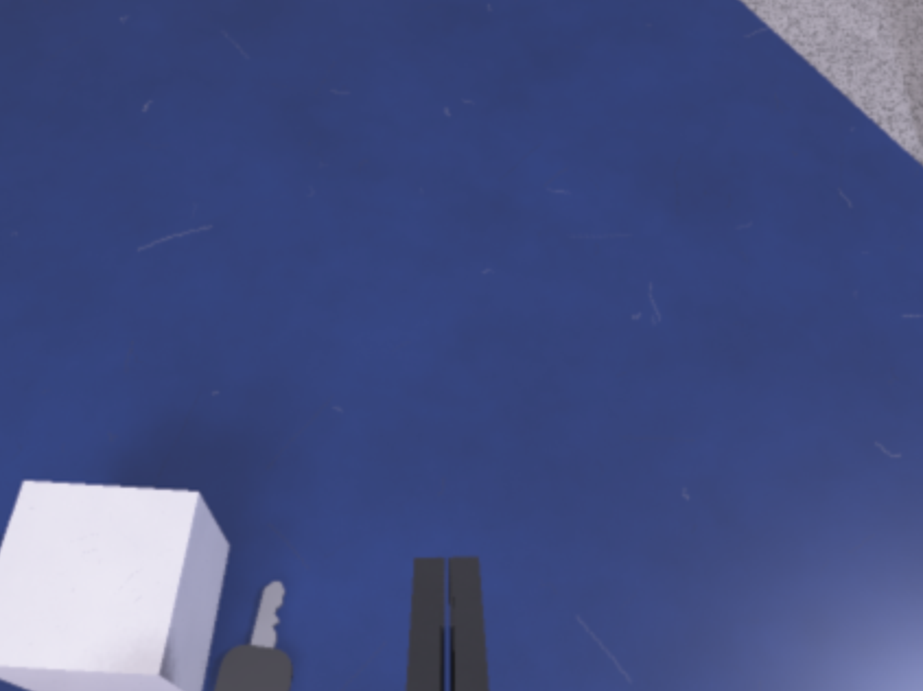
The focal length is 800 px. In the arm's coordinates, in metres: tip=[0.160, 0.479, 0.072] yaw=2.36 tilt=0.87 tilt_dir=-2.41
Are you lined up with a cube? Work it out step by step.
Cube: pixel (103, 593)
Where the gripper would land if it went straight down: (427, 688)
Error right in the image ≈ -0.094 m
Error up in the image ≈ 0.018 m
Image right, in the arm's axes = (cos(yaw), sin(yaw)) = (cos(2.36), sin(2.36)) = (-0.710, 0.704)
Image up, in the arm's axes = (-sin(yaw), cos(yaw)) = (-0.704, -0.710)
Move = error right · image right + error up · image up = -0.094 · (-0.710, 0.704) + 0.018 · (-0.704, -0.710) = (0.054, -0.079) m
Goal = tip + move = (0.160, 0.479) + (0.054, -0.079) = (0.214, 0.400) m
Length of the move = √(0.054² + (-0.079)²) = 0.096 m
Lined up (within 0.02 m)? 0.096 ≥ 0.02, so no
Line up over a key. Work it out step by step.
Key: pixel (256, 670)
Where the gripper would land if it went straight down: (427, 688)
Error right in the image ≈ -0.057 m
Error up in the image ≈ 0.005 m
Image right, in the arm's axes = (cos(yaw), sin(yaw)) = (cos(2.36), sin(2.36)) = (-0.710, 0.704)
Image up, in the arm's axes = (-sin(yaw), cos(yaw)) = (-0.704, -0.710)
Move = error right · image right + error up · image up = -0.057 · (-0.710, 0.704) + 0.005 · (-0.704, -0.710) = (0.037, -0.044) m
Goal = tip + move = (0.160, 0.479) + (0.037, -0.044) = (0.197, 0.435) m
Length of the move = √(0.037² + (-0.044)²) = 0.057 m
Lined up to begin with (within 0.02 m)? 0.057 ≥ 0.02, so no
